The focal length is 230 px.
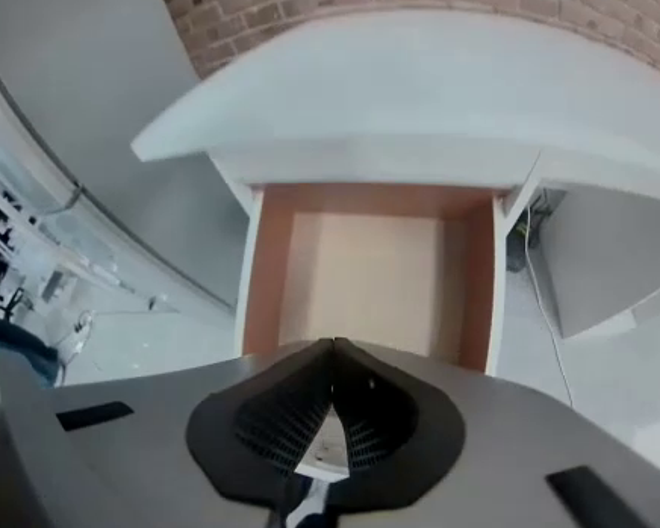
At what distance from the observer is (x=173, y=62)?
1.338ft

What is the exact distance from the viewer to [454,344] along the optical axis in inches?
11.62

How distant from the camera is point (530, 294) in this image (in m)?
0.751

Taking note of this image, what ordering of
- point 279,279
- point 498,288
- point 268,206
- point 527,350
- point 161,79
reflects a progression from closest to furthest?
point 498,288 < point 268,206 < point 279,279 < point 161,79 < point 527,350

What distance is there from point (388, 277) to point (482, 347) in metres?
0.151

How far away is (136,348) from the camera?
0.888 metres

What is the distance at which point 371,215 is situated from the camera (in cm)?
33.3

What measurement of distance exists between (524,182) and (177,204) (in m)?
0.731

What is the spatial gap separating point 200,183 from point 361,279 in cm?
60.0

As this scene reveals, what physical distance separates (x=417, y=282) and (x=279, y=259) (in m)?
0.199

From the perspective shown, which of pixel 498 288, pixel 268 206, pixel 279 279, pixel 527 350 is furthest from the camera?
pixel 527 350

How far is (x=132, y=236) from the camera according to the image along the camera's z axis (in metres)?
0.441

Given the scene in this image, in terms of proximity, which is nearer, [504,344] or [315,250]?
[315,250]

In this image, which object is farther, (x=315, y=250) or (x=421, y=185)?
(x=315, y=250)

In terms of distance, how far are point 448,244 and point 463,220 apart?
0.041m

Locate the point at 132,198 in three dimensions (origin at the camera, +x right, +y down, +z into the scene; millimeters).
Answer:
(-467, -138, 426)

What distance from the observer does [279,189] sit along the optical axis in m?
0.268

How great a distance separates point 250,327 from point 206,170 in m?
0.599

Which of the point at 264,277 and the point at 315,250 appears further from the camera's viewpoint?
the point at 315,250

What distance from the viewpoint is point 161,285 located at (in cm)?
64.4

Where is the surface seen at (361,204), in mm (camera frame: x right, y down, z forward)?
(42, -78, 294)

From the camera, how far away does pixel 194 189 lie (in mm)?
608

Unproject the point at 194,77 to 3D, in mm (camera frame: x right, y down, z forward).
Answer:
(-417, -547, 493)
